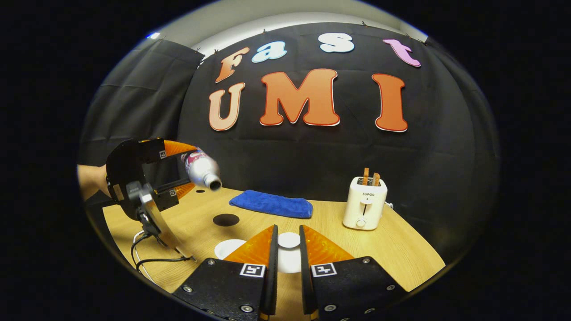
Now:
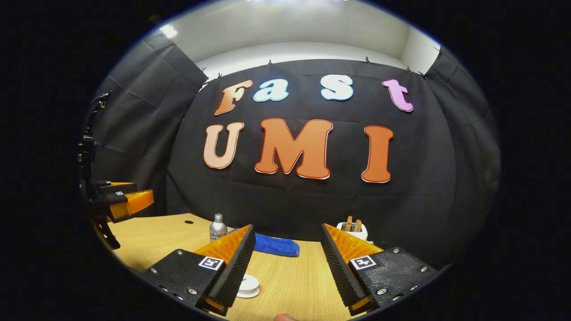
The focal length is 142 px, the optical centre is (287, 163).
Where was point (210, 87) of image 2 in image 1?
[208, 62]
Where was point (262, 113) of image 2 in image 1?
[262, 72]
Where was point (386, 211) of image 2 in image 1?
[405, 165]
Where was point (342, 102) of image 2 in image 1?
[344, 53]
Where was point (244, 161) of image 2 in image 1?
[249, 118]
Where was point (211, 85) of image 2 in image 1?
[208, 60]
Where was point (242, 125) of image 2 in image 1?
[243, 84]
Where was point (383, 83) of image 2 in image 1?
[384, 40]
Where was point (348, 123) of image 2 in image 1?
[353, 71]
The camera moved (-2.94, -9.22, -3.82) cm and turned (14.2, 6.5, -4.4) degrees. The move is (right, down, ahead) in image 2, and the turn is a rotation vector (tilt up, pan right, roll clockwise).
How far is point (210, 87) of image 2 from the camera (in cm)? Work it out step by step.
Match in image 1: (208, 62)
Lens distortion: too large to triangulate
Depth by eye ≈ 104.1 cm
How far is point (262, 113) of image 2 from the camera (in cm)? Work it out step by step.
Match in image 1: (262, 72)
Lens distortion: too large to triangulate
Depth by eye ≈ 75.7 cm
